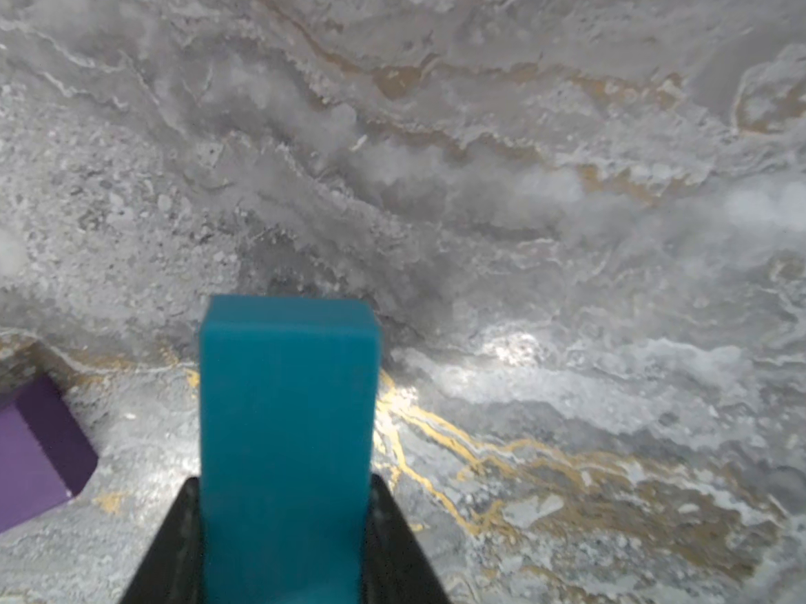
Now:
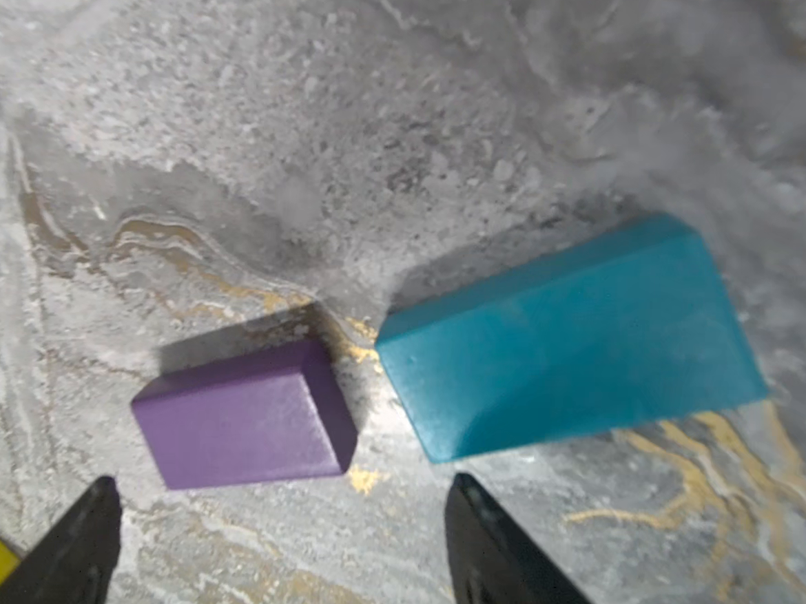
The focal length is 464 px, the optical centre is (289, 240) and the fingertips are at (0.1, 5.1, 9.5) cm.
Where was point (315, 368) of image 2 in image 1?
[41, 404]
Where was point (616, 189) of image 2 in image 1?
[241, 207]
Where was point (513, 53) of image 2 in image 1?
[152, 112]
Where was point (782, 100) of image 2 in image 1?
[319, 135]
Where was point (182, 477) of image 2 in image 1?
out of view
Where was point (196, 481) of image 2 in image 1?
out of view
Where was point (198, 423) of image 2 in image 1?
out of view
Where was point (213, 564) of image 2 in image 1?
out of view
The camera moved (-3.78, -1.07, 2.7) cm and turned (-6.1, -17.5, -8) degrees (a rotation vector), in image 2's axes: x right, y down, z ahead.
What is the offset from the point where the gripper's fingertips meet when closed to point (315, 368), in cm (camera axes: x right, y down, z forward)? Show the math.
Match in image 1: (41, 404)
Lens distortion: small
Without the rotation = (41, 404) rotated by (6.1, 17.5, 8) degrees = (192, 314)
Shift in x = 192 - 315 = -123 px
Pixels from centre = 192 - 289 = -97 px
Depth = (focal length * move right - pixels from centre * move ahead) / shift = (464 * (-3.78) - (-97) * 2.7) / (-123) = (-1753.92 - (-261.9)) / (-123) = -1492.02 / (-123) = 12.1 cm
Right of the camera: about 0.7 cm
Down from the camera: about 3.1 cm
From the fingertips = (right, down, depth) - fingertips = (0.7, 3.1, 12.1) - (0.1, 5.1, 9.5) = (0.6, -2.0, 2.6) cm
Between the fingers? no
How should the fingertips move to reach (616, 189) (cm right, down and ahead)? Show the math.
Match in image 1: (241, 207)
Lens distortion: small
Without the rotation = (241, 207) rotated by (6.1, 17.5, 8) degrees = (393, 159)
Shift in x = 393 - 616 = -223 px
Pixels from centre = 393 - 289 = 104 px
Depth = (focal length * move right - pixels from centre * move ahead) / shift = (464 * (-3.78) - 104 * 2.7) / (-223) = (-1753.92 - 280.8) / (-223) = -2034.72 / (-223) = 9.1 cm
Right of the camera = (x - centre x) * depth / focal length = (616 - 289) * 9.1 / 464 = 6.4 cm
Down from the camera = (y - centre y) * depth / focal length = (189 - 240) * 9.1 / 464 = -1.0 cm
From the fingertips = (right, down, depth) - fingertips = (6.4, -1.0, 9.1) - (0.1, 5.1, 9.5) = (6.3, -6.1, -0.4) cm
Between the fingers? no
